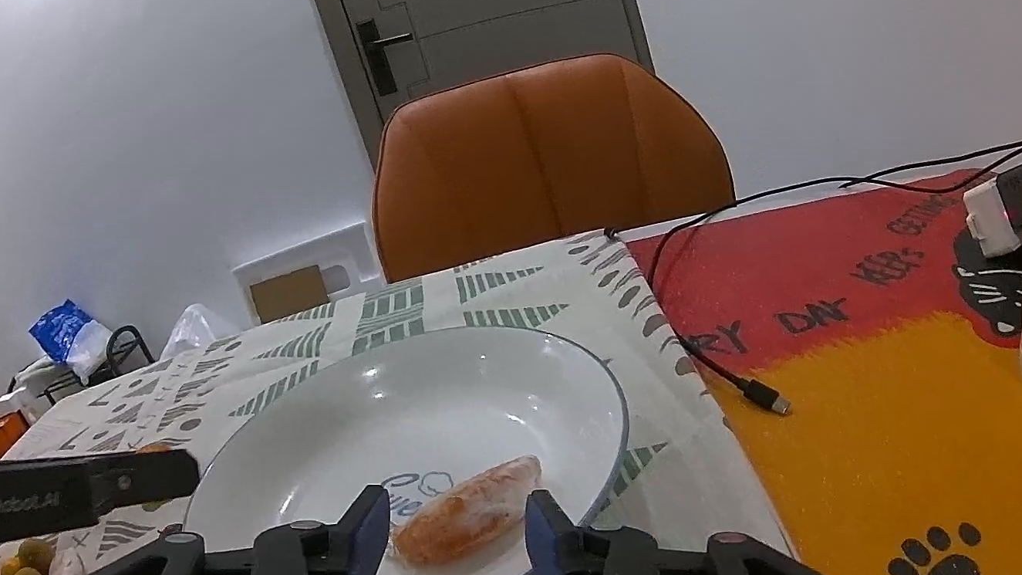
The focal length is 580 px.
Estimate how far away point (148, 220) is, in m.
1.68
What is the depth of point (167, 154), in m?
1.59
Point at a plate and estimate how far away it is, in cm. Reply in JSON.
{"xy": [439, 394], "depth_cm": 32.0}
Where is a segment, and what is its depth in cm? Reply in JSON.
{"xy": [470, 521], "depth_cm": 22.2}
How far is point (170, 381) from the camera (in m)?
0.52
